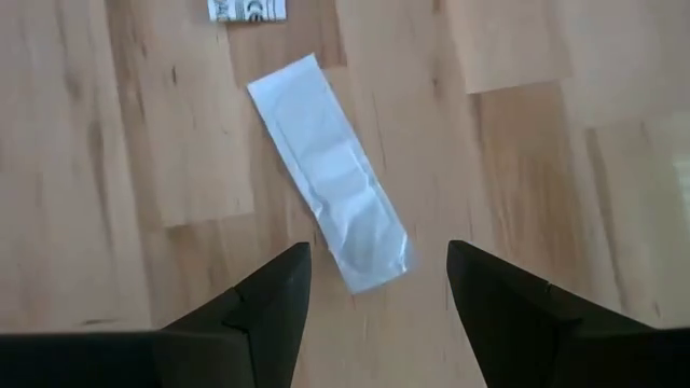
grip width for the plain white sachet near x=307, y=124 - 3 centimetres
the plain white sachet near x=307, y=124 depth from viewpoint - 13 centimetres
